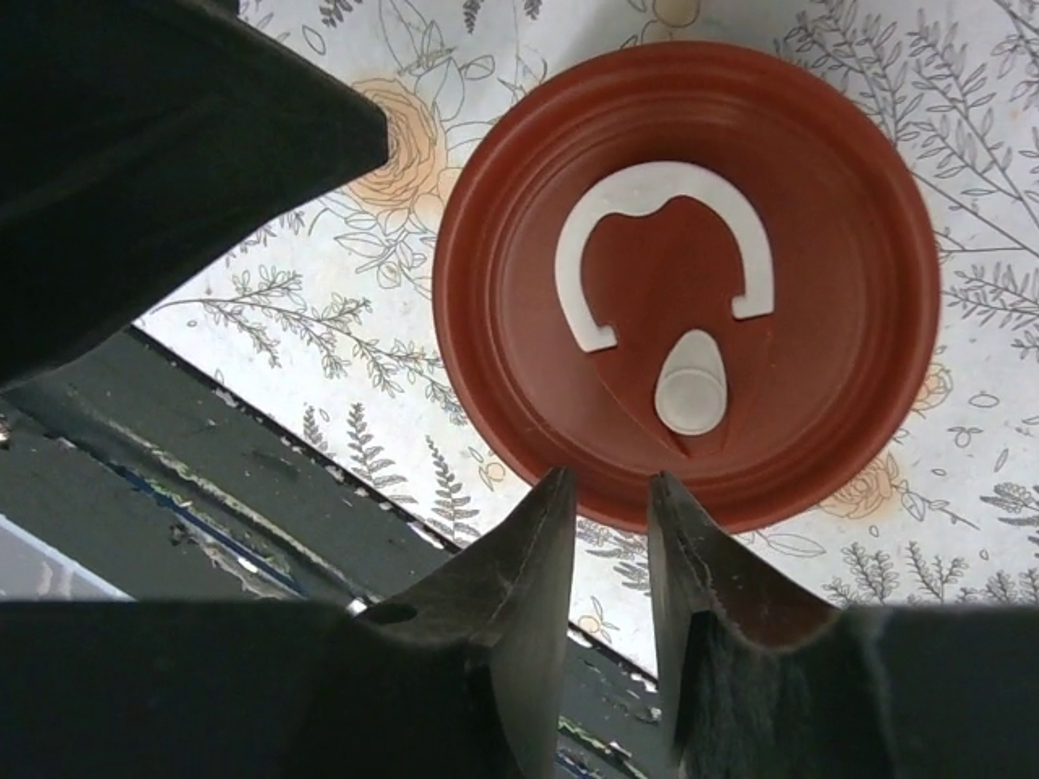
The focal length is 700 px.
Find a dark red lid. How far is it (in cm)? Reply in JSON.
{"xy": [828, 244], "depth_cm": 14.8}
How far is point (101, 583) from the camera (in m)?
0.306
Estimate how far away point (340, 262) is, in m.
0.237
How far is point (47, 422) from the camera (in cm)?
28.1
